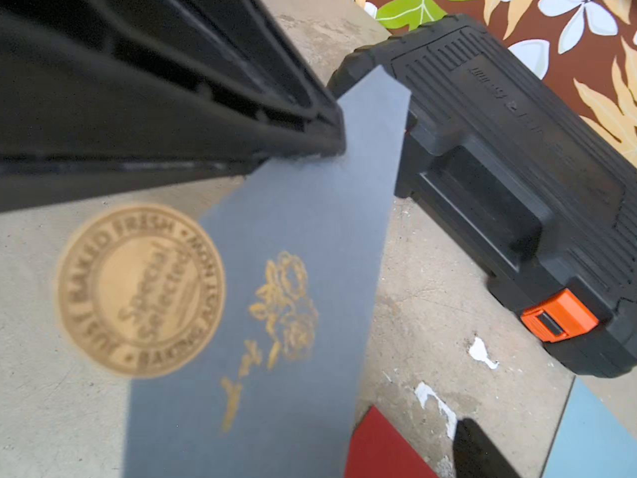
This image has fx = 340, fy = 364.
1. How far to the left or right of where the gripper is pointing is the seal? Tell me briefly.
Probably 0.041 m left.
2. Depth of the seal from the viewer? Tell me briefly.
Depth: 0.064 m.
